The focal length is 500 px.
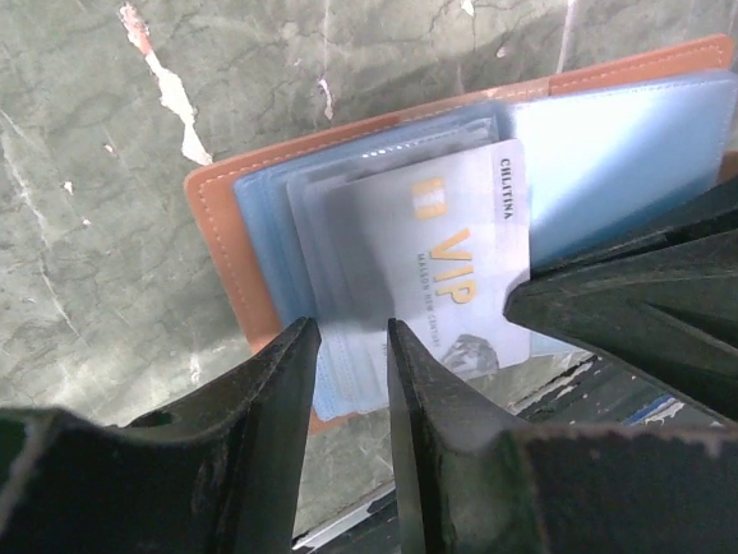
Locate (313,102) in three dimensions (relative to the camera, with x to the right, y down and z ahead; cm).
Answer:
(-1.5, -4.7, 13.3)

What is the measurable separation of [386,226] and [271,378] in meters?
0.056

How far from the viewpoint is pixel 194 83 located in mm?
120

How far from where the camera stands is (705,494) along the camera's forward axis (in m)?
0.032

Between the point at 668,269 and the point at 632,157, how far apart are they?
34mm

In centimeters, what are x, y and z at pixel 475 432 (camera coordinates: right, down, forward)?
(1.5, 2.2, 7.2)

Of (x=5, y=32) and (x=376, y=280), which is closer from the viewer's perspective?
(x=5, y=32)

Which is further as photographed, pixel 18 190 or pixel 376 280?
pixel 376 280

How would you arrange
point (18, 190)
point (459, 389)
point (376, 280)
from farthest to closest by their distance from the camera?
point (376, 280) > point (18, 190) > point (459, 389)

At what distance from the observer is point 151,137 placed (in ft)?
0.398

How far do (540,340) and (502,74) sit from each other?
88 millimetres

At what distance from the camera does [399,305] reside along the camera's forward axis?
0.499 ft

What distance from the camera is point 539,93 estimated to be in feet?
0.485

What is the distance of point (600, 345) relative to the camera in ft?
0.495

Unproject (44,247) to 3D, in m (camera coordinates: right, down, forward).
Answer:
(-0.080, -0.007, 0.122)

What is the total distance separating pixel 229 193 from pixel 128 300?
0.041 m

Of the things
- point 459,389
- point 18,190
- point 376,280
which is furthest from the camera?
point 376,280

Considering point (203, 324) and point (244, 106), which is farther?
point (203, 324)

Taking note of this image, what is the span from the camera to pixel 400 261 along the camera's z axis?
14.4 cm

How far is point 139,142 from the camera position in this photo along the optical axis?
0.121 metres

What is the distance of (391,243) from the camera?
5.51 inches

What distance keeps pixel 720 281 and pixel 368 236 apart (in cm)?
8.7

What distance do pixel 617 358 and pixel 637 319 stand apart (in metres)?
0.016
